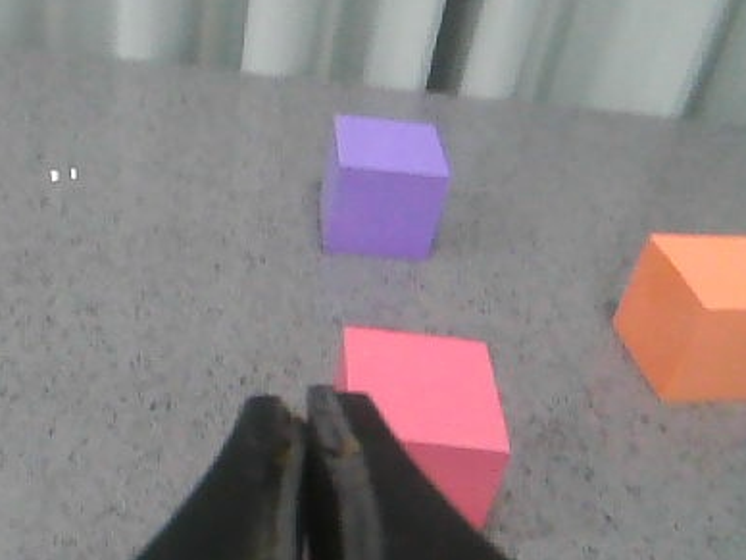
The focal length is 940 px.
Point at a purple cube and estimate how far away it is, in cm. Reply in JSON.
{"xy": [385, 179], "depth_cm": 51.0}
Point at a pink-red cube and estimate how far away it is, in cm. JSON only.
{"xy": [431, 385], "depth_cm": 36.4}
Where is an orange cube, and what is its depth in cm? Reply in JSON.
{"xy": [714, 318], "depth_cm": 43.7}
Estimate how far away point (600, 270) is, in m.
0.555
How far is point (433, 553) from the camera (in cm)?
8.0
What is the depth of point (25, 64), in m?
0.678
